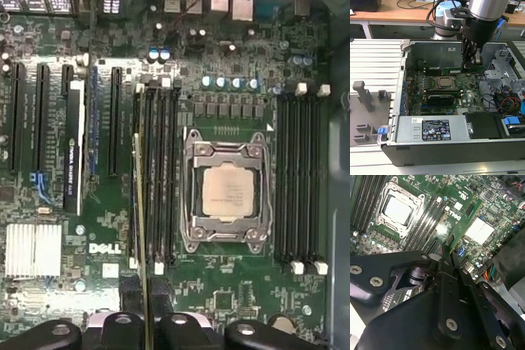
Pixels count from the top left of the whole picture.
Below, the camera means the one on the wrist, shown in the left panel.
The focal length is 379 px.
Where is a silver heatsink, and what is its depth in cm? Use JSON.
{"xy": [33, 249], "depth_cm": 30.2}
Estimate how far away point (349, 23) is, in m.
0.301
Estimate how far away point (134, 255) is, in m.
0.312
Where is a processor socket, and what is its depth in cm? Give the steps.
Position in the image: (226, 193)
Opposite edges: (225, 241), (226, 142)
Size in the image = sqrt((226 - 225)**2 + (241 - 142)**2) = 99 px
True size ~ 8.3 cm
Depth = focal length * true size / size in the image = 379 * 8.3 / 99 = 31.8 cm
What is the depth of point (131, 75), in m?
0.321
